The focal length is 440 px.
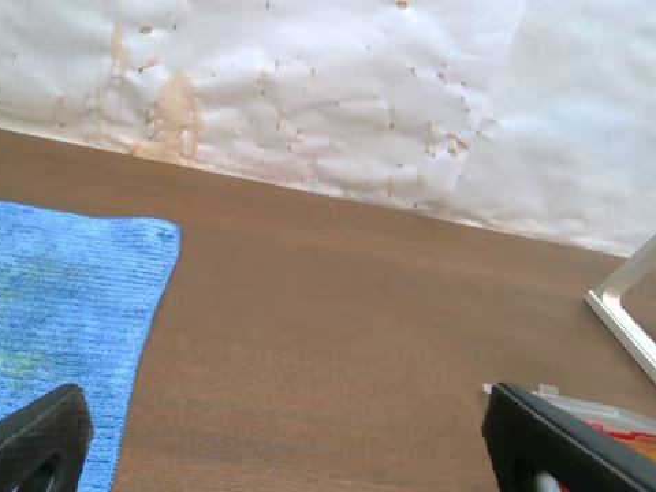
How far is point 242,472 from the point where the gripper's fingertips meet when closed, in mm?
188

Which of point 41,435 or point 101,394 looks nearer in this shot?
point 41,435

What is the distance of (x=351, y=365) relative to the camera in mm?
355

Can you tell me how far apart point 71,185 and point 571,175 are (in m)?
0.66

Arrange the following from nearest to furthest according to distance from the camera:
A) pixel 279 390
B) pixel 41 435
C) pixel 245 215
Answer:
1. pixel 41 435
2. pixel 279 390
3. pixel 245 215

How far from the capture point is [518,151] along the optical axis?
63.4 cm

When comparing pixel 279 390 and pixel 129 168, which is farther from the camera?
pixel 129 168

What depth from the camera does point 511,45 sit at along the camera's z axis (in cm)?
57.0

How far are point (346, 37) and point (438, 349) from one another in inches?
14.89

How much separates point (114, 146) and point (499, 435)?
60.7cm

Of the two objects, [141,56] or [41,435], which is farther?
[141,56]

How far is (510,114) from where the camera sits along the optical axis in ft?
2.00

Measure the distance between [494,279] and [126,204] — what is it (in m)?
0.43

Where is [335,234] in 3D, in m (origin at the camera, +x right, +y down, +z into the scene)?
(0.007, -0.014, 0.539)

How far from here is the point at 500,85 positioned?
1.936 feet

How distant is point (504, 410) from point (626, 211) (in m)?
0.73

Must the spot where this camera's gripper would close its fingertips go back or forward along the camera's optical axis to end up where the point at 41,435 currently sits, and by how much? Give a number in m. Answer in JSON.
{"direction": "back", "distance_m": 0.018}

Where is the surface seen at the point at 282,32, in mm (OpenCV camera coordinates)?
(-56, -259, 533)

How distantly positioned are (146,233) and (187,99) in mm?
227

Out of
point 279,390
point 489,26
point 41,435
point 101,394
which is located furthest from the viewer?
point 489,26

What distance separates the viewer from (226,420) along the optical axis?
27.8cm

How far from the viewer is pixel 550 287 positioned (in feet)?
1.86

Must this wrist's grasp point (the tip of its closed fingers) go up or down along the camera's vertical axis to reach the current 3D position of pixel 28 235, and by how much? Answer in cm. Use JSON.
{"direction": "up", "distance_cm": 4.5}

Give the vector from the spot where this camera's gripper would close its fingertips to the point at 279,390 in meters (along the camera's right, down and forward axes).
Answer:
(-0.024, 0.066, 0.217)

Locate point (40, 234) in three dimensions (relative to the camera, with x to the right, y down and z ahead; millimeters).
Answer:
(-263, -11, 376)

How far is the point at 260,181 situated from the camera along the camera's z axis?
2.020 feet

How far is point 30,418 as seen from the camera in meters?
0.07
